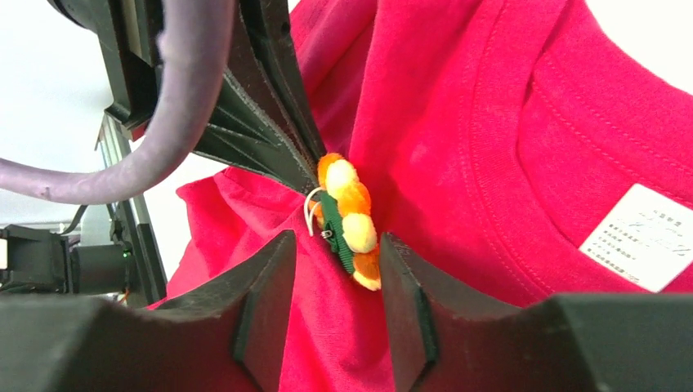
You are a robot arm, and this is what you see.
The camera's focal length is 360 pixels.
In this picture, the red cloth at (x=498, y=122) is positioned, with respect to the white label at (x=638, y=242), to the left.
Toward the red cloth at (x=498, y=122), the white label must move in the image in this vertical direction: up.
